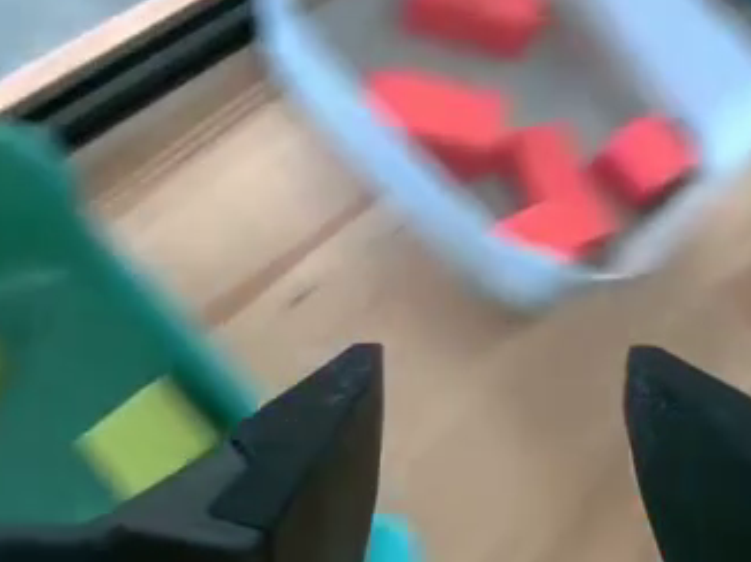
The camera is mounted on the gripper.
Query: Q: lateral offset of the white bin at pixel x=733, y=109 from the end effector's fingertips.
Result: Right: 11.1 cm.
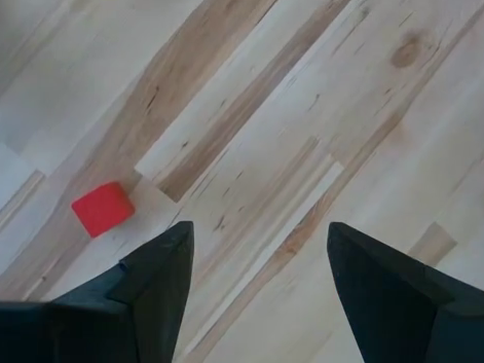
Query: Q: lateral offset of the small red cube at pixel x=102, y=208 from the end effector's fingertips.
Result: Left: 10.3 cm.
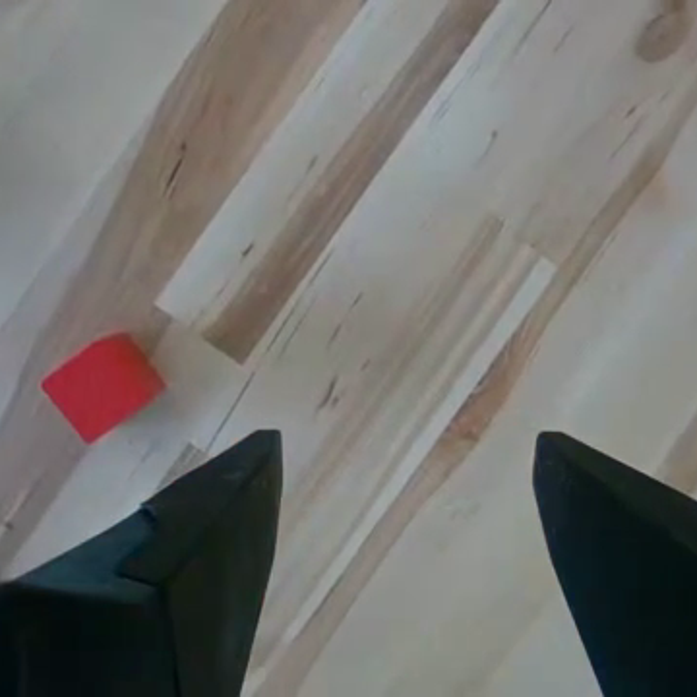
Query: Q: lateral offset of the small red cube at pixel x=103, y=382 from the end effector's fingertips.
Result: Left: 10.4 cm.
